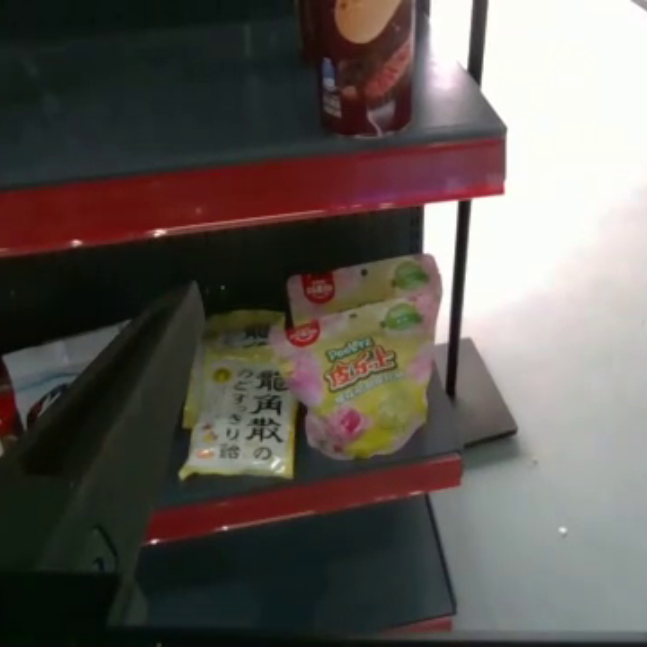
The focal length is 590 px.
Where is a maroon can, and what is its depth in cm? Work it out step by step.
Pixel: (365, 27)
Edge pixels: (319, 68), (412, 68)
Span in pixels = 412 − 319 = 93 px
Real span ≈ 6.1 cm
Depth = focal length × real span ÷ span in pixels = 590 × 6.1 ÷ 93 = 38.7 cm
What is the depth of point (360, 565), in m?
1.048
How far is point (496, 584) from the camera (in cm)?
126.1
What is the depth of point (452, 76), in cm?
47.7
